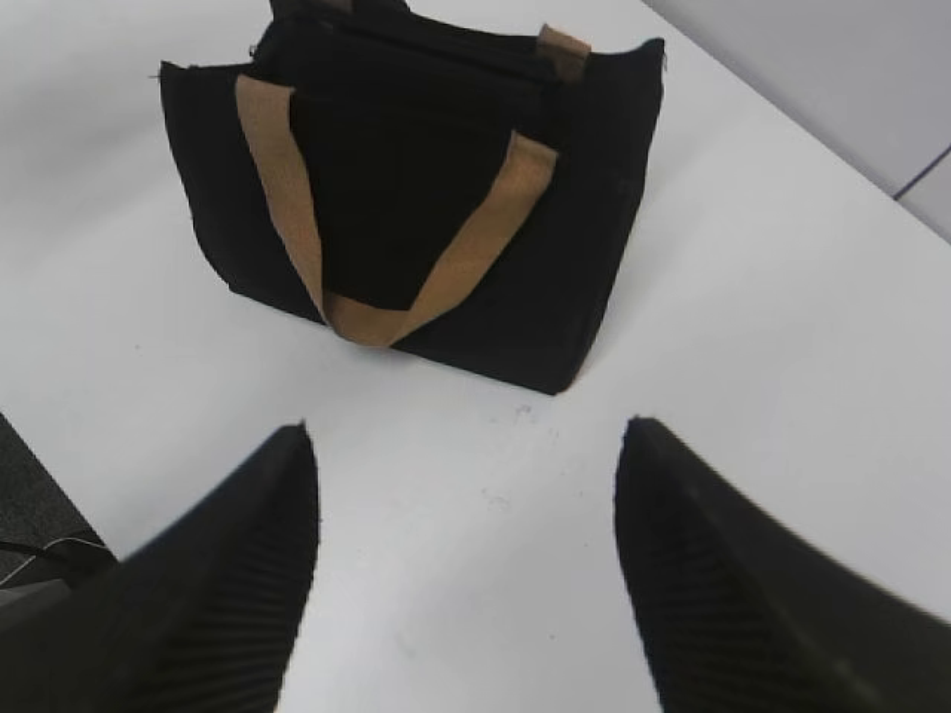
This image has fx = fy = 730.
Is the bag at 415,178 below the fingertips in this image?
no
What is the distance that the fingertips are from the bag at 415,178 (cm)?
25.9
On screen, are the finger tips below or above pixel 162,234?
below
